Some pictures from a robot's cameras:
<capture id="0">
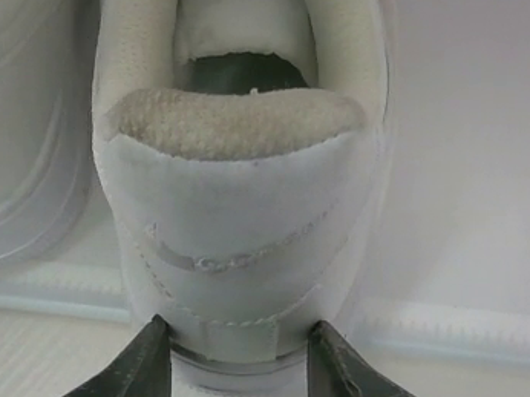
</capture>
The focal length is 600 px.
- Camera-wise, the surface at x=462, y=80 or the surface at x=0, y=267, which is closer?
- the surface at x=0, y=267
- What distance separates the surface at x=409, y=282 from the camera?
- about 21.0cm
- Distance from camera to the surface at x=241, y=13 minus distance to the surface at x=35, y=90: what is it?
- about -3.5cm
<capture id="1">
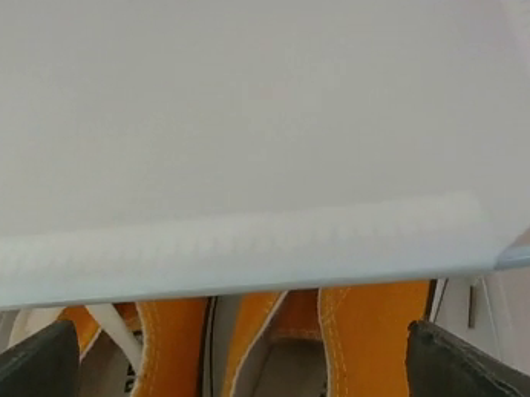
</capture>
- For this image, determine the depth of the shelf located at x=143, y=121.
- about 13.8cm
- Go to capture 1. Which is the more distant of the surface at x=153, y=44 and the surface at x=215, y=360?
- the surface at x=215, y=360
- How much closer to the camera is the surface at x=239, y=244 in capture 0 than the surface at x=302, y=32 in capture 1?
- 3.3cm
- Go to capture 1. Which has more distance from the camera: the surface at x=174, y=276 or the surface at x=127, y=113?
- the surface at x=127, y=113
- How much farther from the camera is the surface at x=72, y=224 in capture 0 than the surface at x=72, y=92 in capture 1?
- 5.5cm
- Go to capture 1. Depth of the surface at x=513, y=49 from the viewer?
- about 13.1cm
